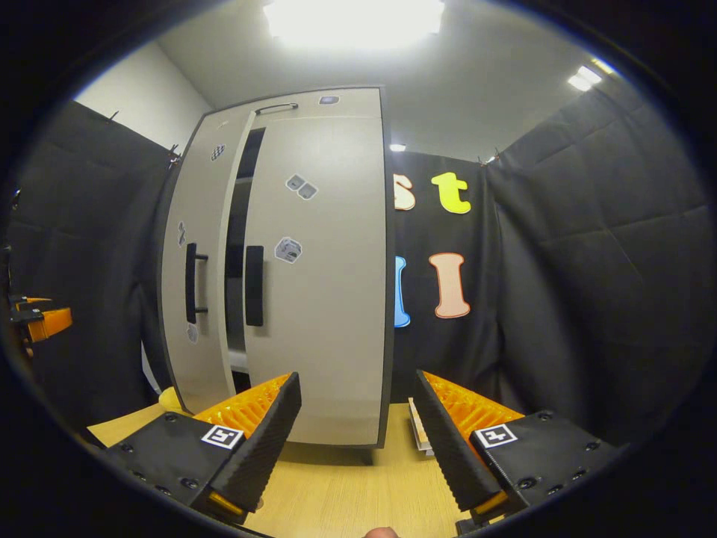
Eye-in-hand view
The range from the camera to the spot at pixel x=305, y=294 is 37.0 cm.
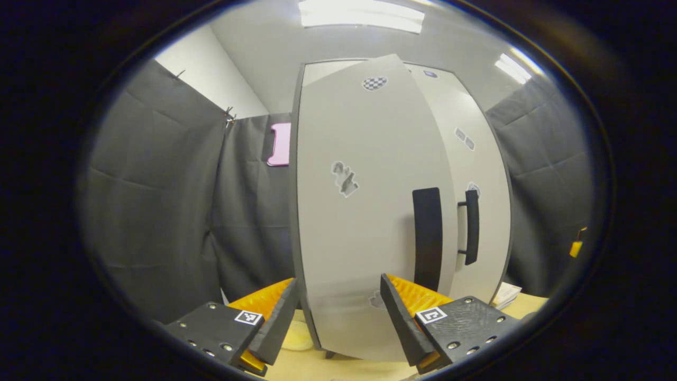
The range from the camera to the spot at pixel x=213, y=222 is 60.8 cm.
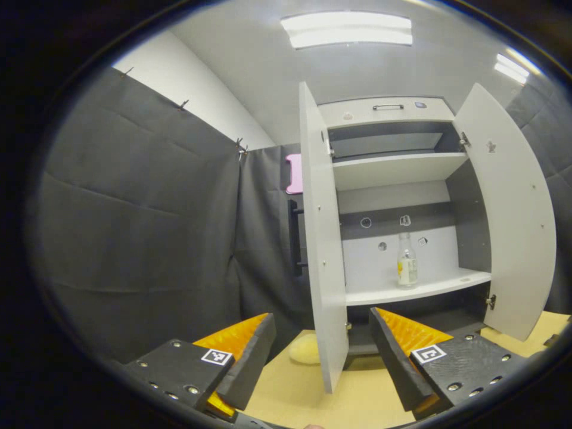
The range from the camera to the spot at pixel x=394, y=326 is 10.1 cm.
